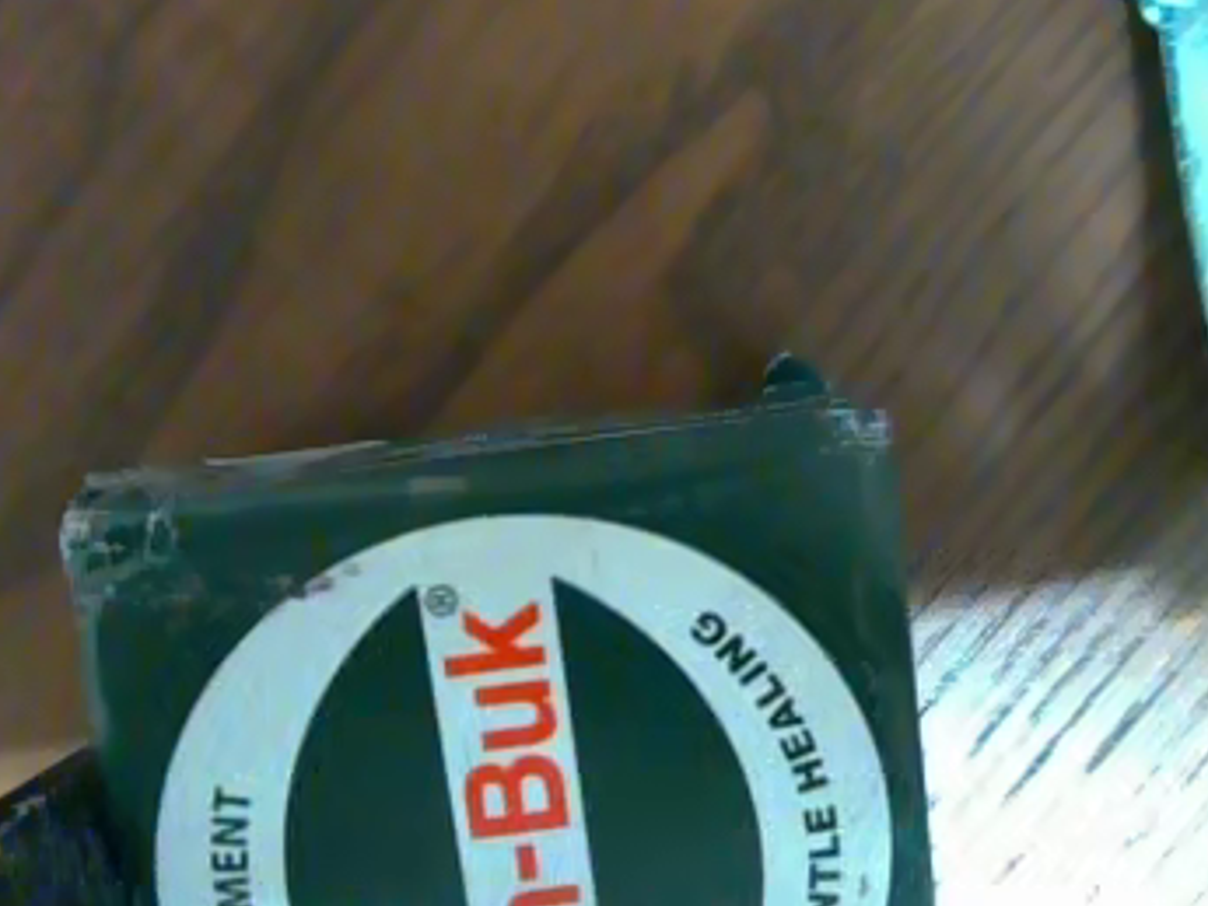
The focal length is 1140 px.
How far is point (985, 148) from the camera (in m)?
0.109
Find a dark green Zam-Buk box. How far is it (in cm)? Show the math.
Position in the image: (505, 662)
Edge pixels: (107, 766), (911, 685)
Size in the image = √((911 - 107)² + (766 - 685)²) = 808 px
Actual size ≈ 6.0 cm
Depth = focal length × actual size / size in the image = 1140 × 6.0 / 808 = 8.5 cm
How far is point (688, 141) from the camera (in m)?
0.106
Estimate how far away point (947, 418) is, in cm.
11.2
